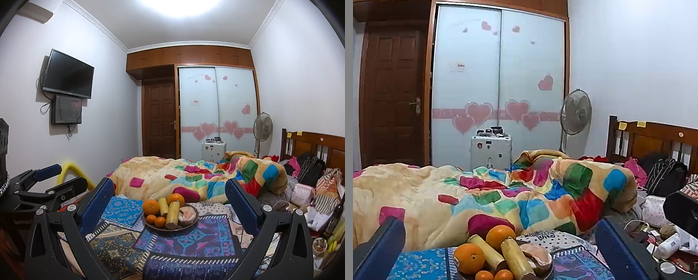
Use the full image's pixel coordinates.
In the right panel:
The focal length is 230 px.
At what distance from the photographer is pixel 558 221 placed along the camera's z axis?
0.789 meters

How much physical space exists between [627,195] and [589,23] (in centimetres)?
191.7

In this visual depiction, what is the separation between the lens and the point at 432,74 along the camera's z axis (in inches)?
81.95

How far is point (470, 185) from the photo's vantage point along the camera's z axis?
44.76 inches

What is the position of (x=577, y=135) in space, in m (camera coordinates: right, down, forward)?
(0.537, -0.046, 2.353)

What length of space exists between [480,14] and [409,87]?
3.975 feet

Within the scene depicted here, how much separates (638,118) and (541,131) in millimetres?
1136

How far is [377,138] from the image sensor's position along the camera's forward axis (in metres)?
2.424

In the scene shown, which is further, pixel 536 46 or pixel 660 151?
pixel 536 46

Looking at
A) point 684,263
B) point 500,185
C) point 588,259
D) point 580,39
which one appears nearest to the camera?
point 588,259

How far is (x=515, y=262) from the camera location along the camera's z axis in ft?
1.225

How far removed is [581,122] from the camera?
2110 millimetres

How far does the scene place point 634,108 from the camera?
1.690 meters

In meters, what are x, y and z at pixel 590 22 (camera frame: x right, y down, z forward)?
(0.694, -1.215, 2.120)

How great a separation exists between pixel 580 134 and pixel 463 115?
1.185 meters

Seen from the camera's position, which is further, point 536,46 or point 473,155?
point 536,46

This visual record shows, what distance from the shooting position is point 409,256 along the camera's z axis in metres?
0.422
